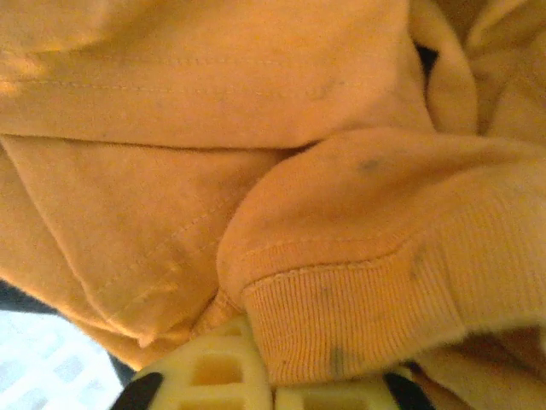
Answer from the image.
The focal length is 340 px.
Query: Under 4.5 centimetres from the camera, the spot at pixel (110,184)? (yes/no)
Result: No.
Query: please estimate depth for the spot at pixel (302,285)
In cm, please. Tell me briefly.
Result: Around 6.9 centimetres.
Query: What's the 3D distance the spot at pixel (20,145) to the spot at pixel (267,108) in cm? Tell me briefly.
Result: Around 6.8 centimetres.
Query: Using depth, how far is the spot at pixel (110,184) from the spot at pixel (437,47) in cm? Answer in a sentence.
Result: My estimate is 10.3 centimetres.
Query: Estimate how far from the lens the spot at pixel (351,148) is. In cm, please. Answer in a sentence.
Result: I'd say 8.1 centimetres.
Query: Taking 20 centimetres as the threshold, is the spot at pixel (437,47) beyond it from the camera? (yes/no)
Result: No.
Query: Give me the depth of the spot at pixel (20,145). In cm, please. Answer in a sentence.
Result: Its depth is about 9.0 centimetres.
